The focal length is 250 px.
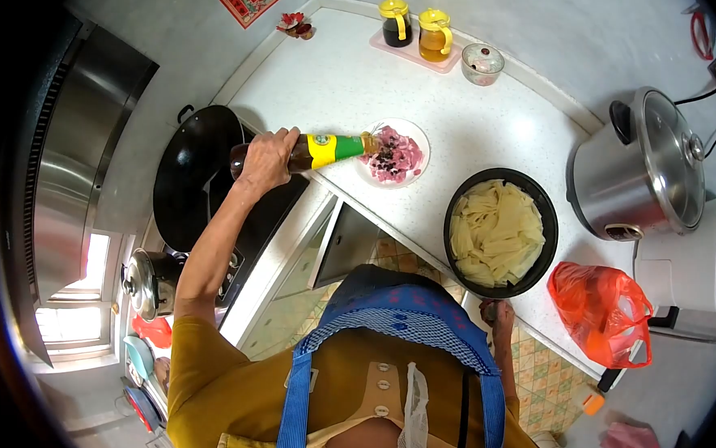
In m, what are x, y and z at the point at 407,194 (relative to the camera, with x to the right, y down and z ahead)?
(0.110, -0.067, 0.548)

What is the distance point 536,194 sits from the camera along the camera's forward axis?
38.7 cm

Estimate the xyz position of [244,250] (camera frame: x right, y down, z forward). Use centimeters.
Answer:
(-34.7, 8.2, 70.0)

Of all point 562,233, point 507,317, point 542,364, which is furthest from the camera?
point 542,364

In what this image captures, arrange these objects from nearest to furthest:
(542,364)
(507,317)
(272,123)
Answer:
(507,317) < (272,123) < (542,364)

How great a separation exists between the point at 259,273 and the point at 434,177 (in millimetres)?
548

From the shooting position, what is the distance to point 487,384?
184 mm

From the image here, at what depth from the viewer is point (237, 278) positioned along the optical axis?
27.35 inches

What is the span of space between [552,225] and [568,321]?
224mm

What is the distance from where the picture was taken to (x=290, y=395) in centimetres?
17.8

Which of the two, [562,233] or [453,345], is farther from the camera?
[562,233]

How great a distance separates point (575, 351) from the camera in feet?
1.283

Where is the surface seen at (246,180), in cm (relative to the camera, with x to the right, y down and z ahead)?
(-16.9, -6.3, 34.5)

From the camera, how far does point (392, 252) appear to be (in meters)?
1.335

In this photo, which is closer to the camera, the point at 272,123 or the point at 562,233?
the point at 562,233

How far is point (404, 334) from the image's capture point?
0.225 m

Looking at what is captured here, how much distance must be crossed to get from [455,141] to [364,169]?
0.228 metres

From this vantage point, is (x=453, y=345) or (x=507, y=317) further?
(x=507, y=317)

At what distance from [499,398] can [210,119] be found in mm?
873

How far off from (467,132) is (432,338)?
48.9cm

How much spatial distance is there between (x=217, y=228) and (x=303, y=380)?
24.4 cm

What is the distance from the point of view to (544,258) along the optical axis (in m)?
0.372

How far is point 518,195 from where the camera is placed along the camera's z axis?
1.370ft
